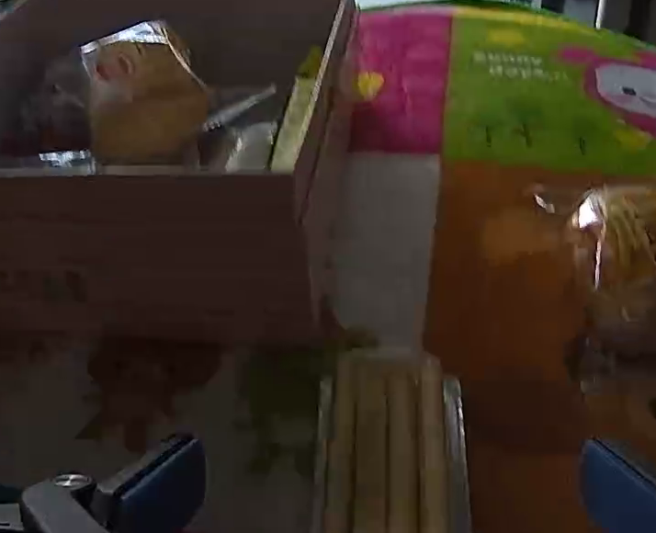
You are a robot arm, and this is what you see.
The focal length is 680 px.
Checking: how far is the spot at pixel (355, 259) from my camera right now? (in cm)
26.3 cm.

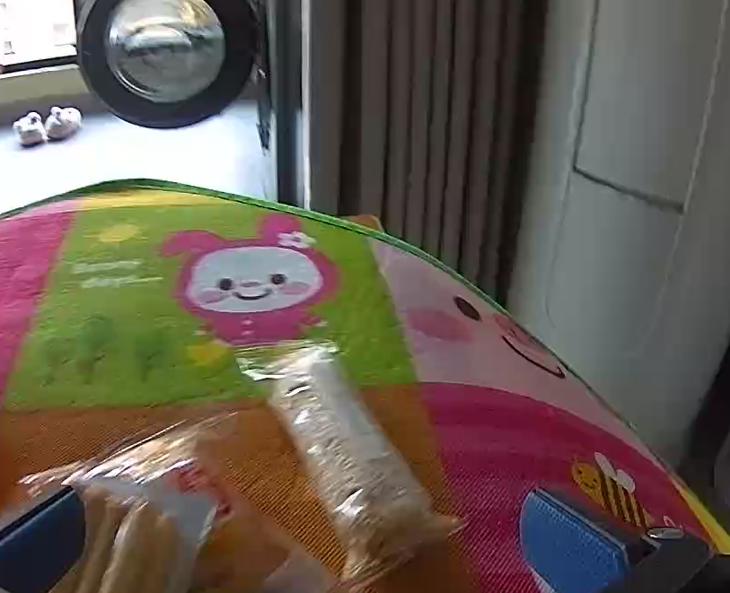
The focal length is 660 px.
Checking: how far is the spot at pixel (596, 427) from my camera right now? (in cm)
31.4 cm.

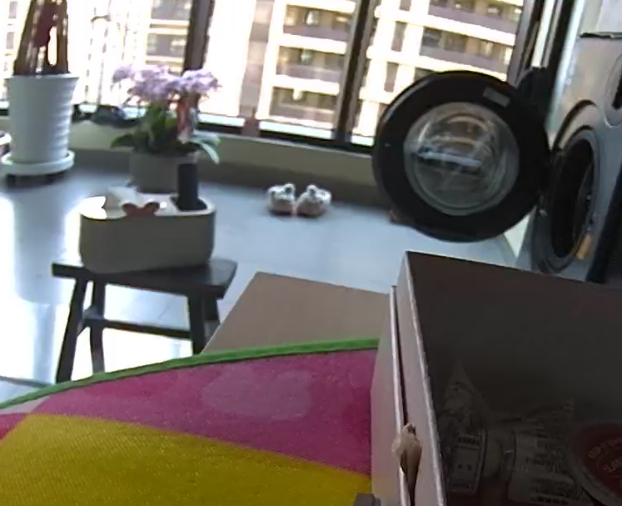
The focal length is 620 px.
Checking: how far is the spot at pixel (550, 232) from my camera right now? (in cm)
157.8 cm.

